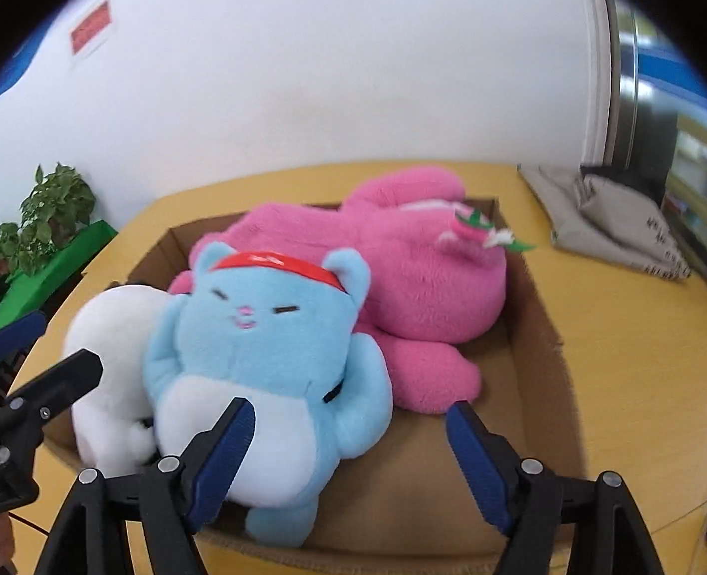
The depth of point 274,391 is 15.1 centimeters.
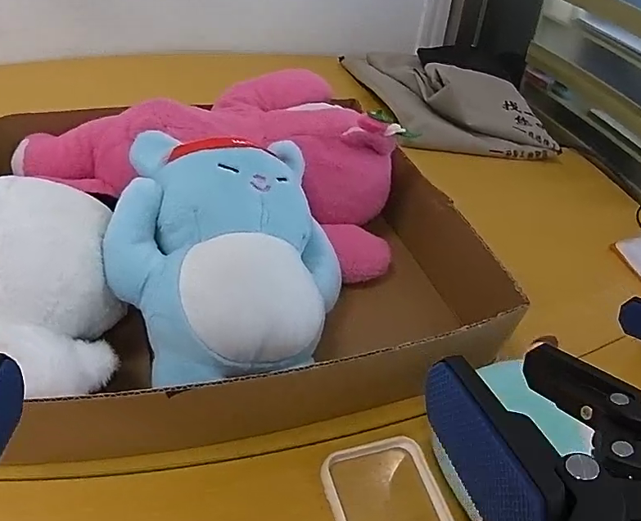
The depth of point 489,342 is 35.9 centimeters.
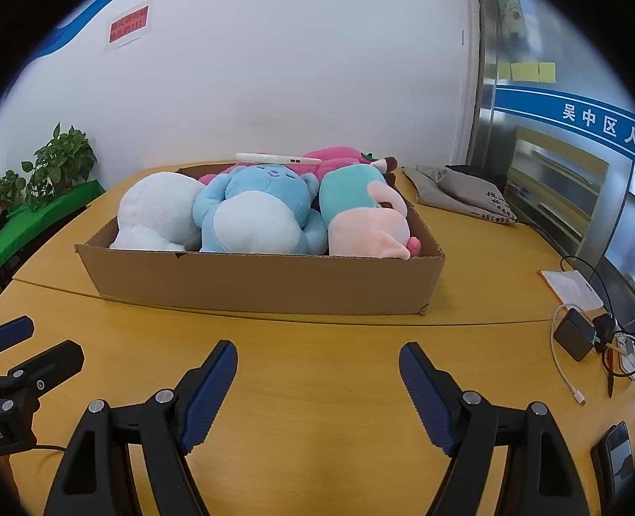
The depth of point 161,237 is 28.0 centimeters.
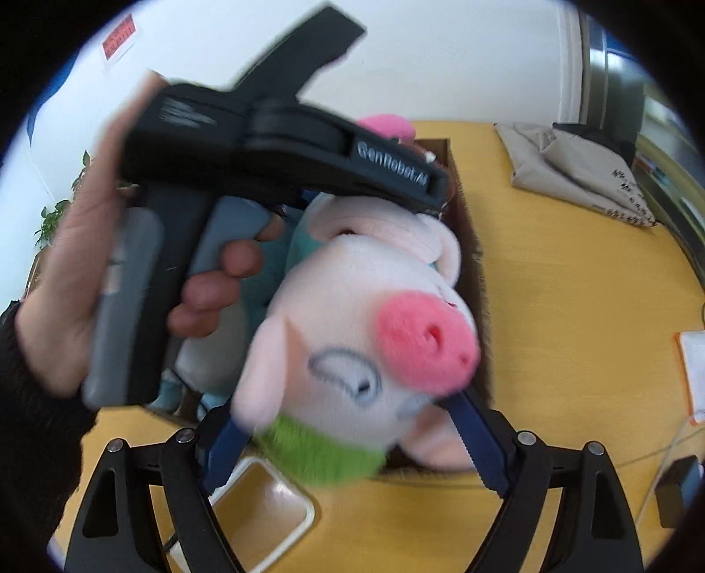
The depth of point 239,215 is 9.6 centimeters.
